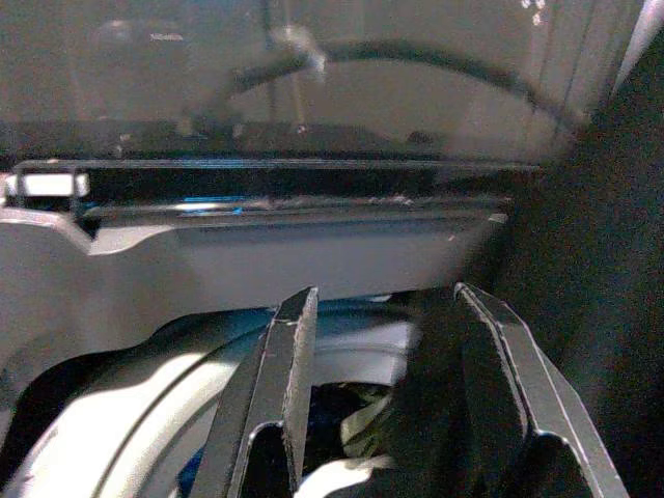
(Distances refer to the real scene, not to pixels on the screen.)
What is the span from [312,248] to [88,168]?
134 millimetres

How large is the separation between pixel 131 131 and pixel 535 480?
0.245 metres

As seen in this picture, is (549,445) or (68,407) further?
(68,407)

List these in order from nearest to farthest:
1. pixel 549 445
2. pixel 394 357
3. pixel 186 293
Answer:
pixel 549 445 → pixel 186 293 → pixel 394 357

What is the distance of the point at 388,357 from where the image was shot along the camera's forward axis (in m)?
0.423

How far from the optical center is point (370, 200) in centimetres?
29.1

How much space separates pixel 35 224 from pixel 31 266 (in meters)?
0.020

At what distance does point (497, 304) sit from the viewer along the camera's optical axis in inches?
3.73

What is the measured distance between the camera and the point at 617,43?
1.035 ft

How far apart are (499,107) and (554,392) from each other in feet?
0.950

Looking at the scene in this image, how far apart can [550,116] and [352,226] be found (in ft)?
0.624

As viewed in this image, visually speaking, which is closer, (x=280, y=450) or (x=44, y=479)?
(x=280, y=450)

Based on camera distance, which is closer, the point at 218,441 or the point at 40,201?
the point at 218,441

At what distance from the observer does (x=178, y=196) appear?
24.2cm

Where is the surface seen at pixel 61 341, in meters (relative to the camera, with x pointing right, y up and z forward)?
(-0.141, -0.048, 0.216)

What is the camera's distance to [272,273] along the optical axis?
275 mm

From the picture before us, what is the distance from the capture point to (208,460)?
66 mm

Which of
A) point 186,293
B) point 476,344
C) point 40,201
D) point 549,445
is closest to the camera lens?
point 549,445

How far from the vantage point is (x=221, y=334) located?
1.088 ft

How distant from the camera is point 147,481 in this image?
0.293m

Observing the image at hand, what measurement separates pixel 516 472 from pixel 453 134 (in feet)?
0.908

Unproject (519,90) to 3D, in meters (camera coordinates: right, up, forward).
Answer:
(0.137, 0.117, 0.313)

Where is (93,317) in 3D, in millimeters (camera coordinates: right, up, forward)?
(-128, -37, 223)
